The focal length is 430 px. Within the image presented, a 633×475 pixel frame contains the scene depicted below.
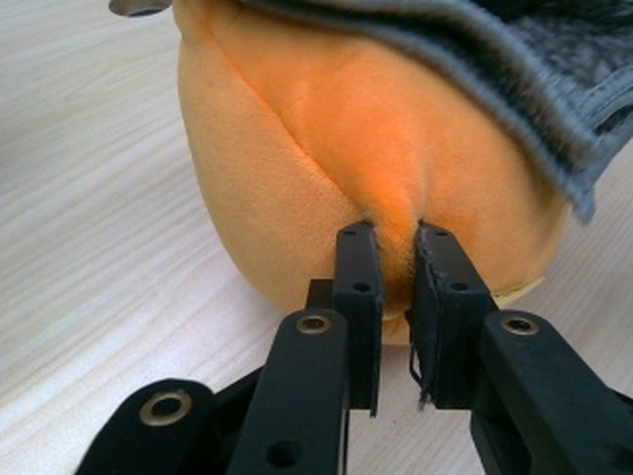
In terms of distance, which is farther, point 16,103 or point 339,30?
point 16,103

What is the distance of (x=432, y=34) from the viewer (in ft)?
0.363

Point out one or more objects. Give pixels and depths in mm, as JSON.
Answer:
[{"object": "wooden table", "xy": [52, 196], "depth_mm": 229}, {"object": "orange plush toy", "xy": [331, 137], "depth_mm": 99}, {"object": "grey fuzzy cloth", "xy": [548, 70], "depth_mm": 103}]

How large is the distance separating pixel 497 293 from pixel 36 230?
21.0 centimetres

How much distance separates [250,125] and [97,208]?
5.98 inches

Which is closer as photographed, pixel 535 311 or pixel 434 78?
pixel 434 78

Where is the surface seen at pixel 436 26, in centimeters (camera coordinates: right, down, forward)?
(3.1, -5.4, 10.7)

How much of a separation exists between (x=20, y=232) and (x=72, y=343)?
71mm

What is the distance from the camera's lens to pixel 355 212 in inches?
3.99

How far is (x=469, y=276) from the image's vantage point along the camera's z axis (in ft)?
0.258

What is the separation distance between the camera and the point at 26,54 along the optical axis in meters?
0.310

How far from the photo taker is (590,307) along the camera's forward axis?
0.178 metres

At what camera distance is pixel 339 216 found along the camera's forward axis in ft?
0.336

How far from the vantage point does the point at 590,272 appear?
18.9cm

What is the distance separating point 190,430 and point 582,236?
20.8 centimetres

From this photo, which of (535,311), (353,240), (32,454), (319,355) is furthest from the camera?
(535,311)

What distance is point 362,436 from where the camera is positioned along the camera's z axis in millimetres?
153

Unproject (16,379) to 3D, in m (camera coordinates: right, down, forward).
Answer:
(-0.114, 0.054, 0.174)
